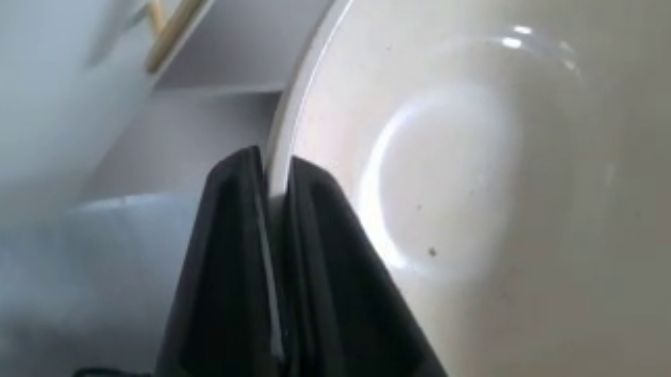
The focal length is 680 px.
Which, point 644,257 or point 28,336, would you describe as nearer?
point 644,257

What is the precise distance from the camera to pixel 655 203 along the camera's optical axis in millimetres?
187

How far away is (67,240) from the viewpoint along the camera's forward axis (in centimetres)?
88.1

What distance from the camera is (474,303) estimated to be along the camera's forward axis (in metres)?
0.188

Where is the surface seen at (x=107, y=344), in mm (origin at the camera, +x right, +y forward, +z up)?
(-303, 864, -209)

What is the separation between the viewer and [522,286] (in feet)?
0.623

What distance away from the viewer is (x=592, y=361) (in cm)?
18.3

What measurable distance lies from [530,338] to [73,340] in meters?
0.778

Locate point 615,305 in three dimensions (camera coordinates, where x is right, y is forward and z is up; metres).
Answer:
(0.071, 0.187, -0.030)

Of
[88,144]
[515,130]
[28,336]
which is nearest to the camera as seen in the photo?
[515,130]

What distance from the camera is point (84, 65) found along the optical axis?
42.1cm

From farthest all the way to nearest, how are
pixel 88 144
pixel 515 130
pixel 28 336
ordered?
pixel 28 336, pixel 88 144, pixel 515 130

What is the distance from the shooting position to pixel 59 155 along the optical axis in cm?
56.7

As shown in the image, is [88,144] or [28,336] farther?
[28,336]

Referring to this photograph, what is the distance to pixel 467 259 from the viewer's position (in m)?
0.187

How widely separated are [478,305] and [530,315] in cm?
1.4

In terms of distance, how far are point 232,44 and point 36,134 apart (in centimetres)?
19.2

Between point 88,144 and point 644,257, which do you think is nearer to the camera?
point 644,257

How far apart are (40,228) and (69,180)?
0.255m

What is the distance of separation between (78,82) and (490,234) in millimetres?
342

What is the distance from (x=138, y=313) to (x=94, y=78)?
53.2cm

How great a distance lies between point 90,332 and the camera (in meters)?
0.856

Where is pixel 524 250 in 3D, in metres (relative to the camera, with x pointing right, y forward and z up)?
(0.049, 0.190, -0.017)
